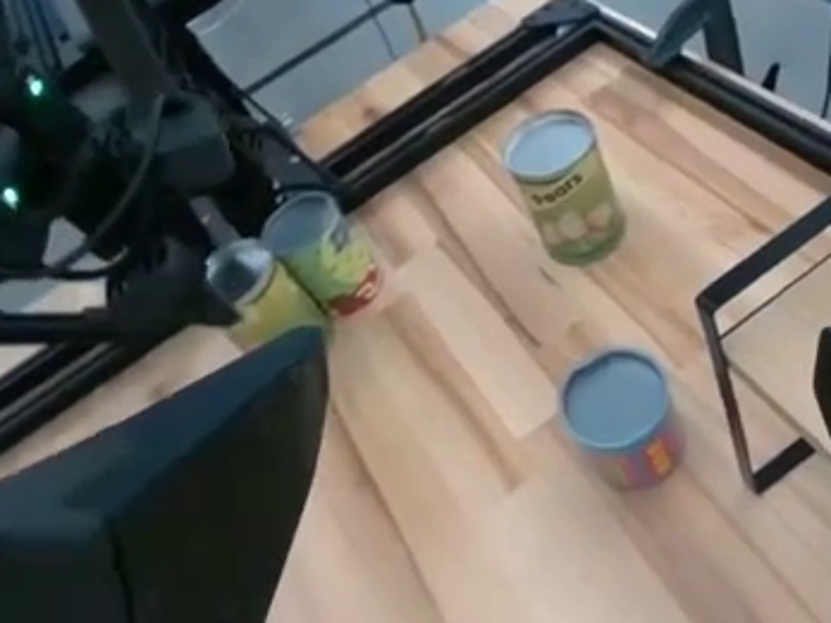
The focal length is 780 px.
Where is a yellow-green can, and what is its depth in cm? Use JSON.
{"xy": [273, 309], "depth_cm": 57.9}
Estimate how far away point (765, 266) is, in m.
0.32
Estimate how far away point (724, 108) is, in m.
0.65
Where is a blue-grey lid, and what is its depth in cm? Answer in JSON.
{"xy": [614, 387], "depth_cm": 45.2}
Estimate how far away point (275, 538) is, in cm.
8.8
